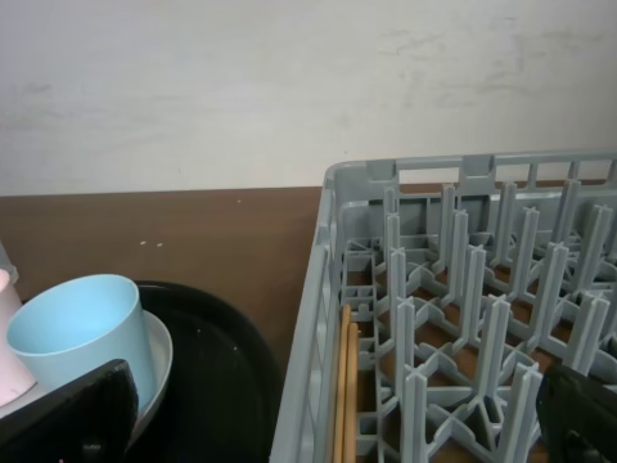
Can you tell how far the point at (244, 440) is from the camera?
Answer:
It's 273 millimeters away.
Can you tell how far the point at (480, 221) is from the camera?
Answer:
It's 432 millimeters away.
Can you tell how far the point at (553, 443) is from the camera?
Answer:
It's 85 millimeters away.
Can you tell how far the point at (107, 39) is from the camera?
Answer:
It's 582 millimeters away.
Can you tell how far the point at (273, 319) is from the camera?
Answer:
It's 383 millimeters away.
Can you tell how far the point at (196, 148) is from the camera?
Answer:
It's 641 millimeters away.
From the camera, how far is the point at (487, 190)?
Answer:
Estimated at 415 millimeters.
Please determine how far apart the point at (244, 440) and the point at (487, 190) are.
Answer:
Best guess: 319 millimeters.
